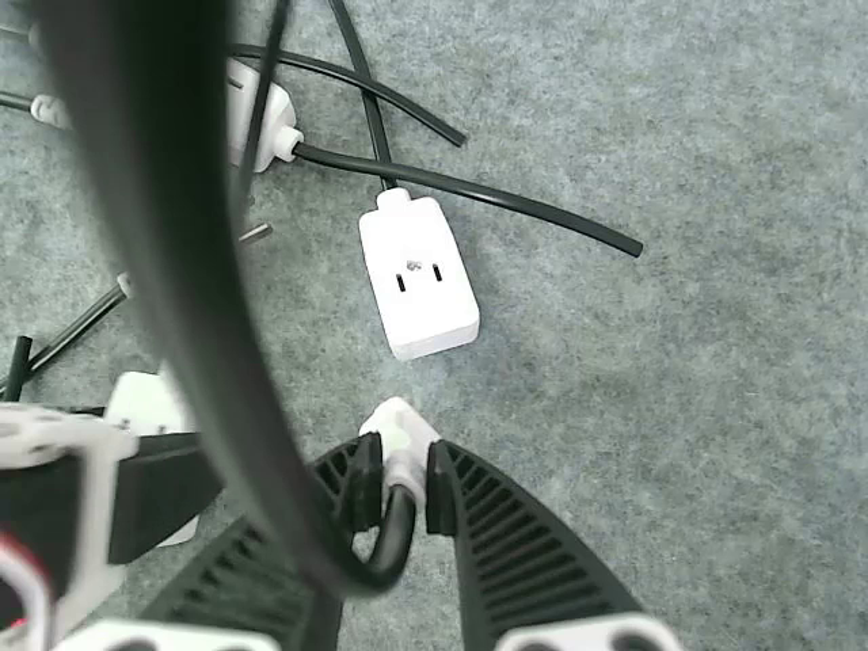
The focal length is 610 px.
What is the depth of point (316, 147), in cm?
22.3
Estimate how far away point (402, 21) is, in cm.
23.2
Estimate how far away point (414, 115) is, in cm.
22.4
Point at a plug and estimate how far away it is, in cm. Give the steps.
Location: (423, 292)
Edges: (394, 189), (440, 350)
Size in the image = √((440 - 394)² + (350 - 189)²) = 167 px
Physical size ≈ 5.7 cm
Distance = focal length × physical size / size in the image = 610 × 5.7 / 167 = 20.8 cm
